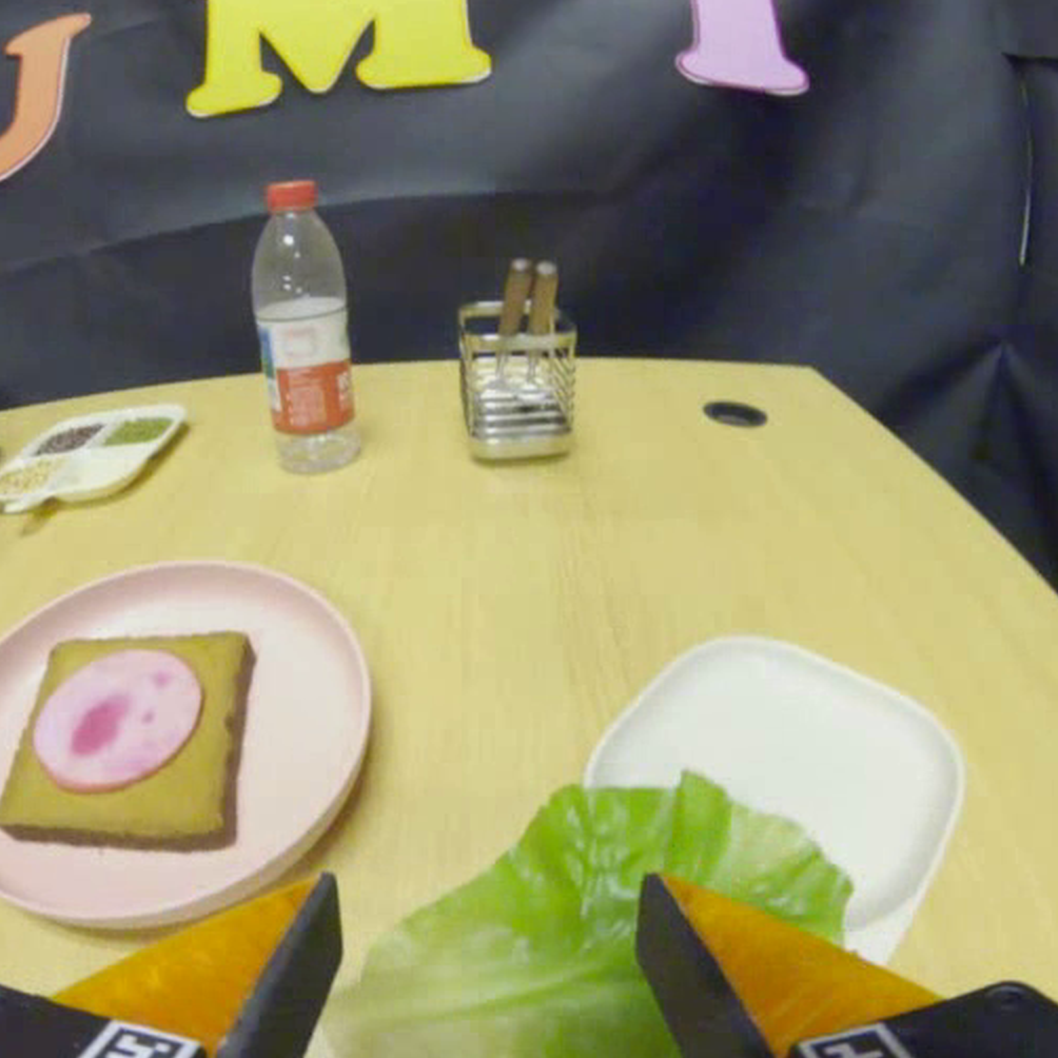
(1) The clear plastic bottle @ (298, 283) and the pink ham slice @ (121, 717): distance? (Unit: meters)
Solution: That's roughly 0.311 metres.
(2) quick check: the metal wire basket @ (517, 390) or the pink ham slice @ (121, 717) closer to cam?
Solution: the pink ham slice
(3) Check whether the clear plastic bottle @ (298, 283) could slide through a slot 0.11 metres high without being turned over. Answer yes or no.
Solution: no
